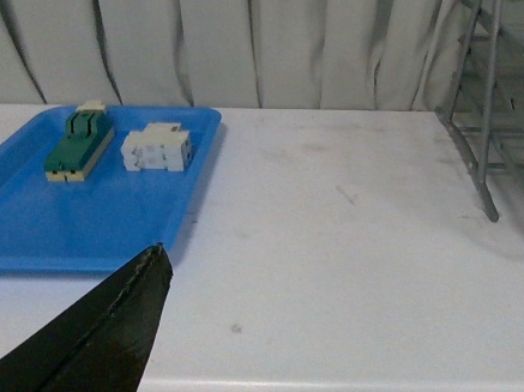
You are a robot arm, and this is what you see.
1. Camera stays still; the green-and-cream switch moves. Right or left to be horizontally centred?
right
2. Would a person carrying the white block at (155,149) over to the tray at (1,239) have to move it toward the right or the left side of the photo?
left
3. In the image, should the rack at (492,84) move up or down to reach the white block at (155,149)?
down
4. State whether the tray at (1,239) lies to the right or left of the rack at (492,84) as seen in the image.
left
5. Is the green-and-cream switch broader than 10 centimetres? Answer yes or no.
no
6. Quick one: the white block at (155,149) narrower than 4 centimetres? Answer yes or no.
no
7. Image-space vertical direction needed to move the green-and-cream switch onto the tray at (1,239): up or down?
down
